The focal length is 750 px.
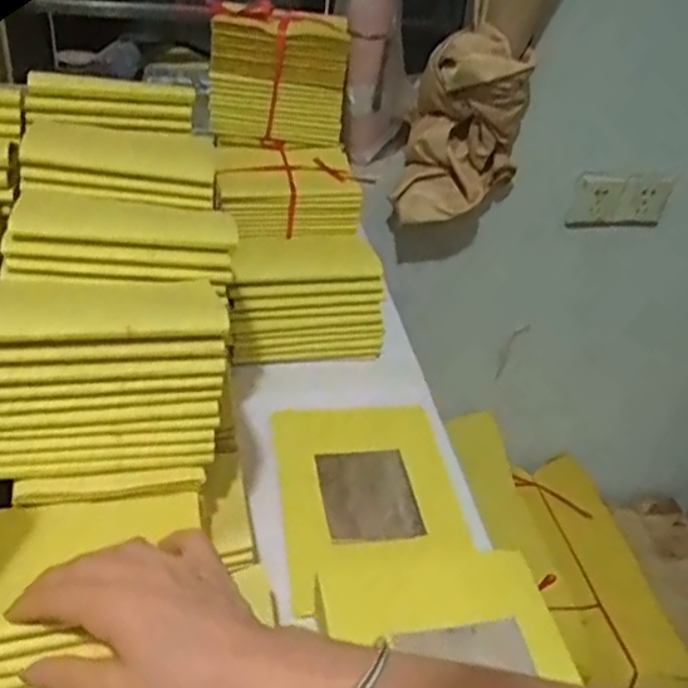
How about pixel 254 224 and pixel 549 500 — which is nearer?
pixel 254 224

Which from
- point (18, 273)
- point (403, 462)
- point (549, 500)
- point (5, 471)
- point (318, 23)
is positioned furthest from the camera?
point (549, 500)

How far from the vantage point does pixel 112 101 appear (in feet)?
2.484

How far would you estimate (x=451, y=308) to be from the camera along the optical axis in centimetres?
165.8

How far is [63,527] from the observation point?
1.518 ft

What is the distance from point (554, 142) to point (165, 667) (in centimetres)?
100.0

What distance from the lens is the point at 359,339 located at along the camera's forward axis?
0.842 metres

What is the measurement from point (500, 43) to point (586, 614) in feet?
2.972

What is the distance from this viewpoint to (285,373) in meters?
0.841

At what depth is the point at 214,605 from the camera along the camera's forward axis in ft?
1.182

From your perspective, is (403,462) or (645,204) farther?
(645,204)

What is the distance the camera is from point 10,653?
38.2 centimetres

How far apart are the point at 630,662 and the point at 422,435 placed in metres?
0.847

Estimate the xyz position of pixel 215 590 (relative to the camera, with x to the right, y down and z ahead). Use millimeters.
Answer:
(-63, 121, 372)

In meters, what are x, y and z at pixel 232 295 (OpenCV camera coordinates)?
(-0.116, -0.051, 0.792)

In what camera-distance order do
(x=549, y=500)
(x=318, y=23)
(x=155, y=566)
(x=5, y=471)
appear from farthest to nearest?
1. (x=549, y=500)
2. (x=318, y=23)
3. (x=5, y=471)
4. (x=155, y=566)

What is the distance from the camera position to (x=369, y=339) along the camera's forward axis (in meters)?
0.846

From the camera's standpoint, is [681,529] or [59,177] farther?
[681,529]

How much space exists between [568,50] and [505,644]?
0.772 metres

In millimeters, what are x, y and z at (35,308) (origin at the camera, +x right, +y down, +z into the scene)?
(-222, -26, 549)

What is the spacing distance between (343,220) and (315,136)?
0.482 ft

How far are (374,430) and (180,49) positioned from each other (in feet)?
2.784

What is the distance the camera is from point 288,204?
86.0 centimetres
